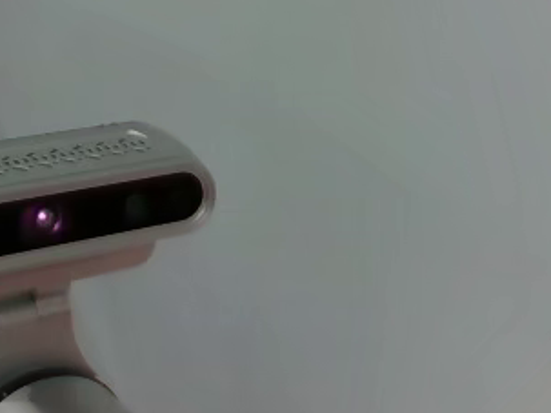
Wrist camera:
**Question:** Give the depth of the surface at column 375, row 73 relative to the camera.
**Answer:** 0.727m

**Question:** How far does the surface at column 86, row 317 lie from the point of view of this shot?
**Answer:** 1.242m

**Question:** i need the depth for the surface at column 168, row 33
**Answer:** 0.935m

